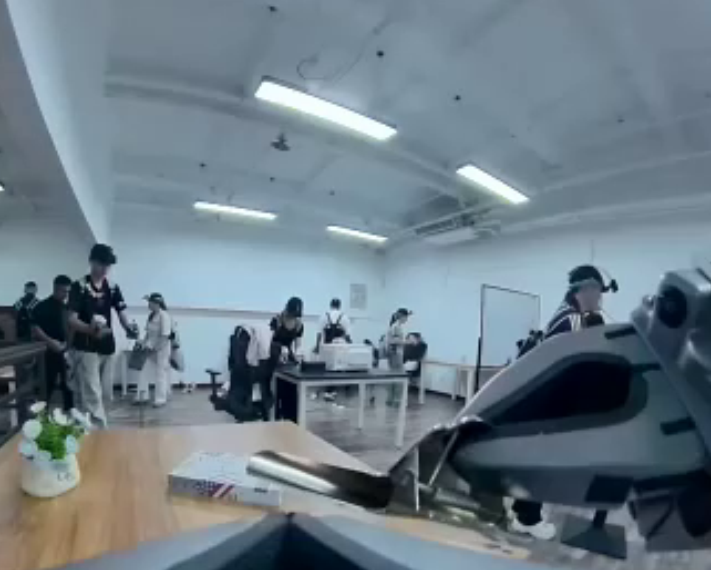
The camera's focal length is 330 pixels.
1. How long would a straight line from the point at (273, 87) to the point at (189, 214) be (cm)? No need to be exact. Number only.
382
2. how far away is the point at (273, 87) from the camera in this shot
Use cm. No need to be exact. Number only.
217
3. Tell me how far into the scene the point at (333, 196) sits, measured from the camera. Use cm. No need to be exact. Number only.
553
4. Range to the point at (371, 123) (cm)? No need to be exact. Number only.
265
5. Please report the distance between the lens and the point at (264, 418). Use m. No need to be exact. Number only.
2.66
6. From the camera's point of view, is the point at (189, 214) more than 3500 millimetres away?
yes
